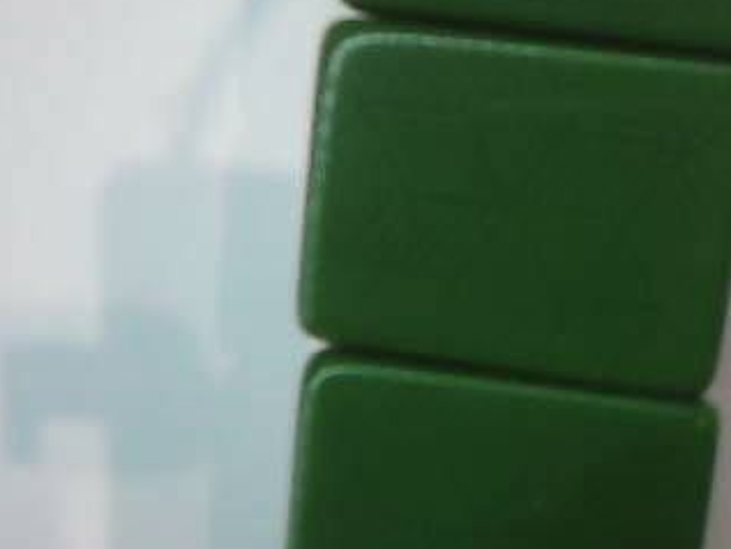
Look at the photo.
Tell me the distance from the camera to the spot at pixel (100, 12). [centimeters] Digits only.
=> 16.5
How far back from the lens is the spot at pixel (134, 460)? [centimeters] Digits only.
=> 16.9
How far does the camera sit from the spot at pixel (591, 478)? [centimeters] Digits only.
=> 10.3
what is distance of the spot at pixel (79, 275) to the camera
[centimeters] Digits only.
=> 16.9
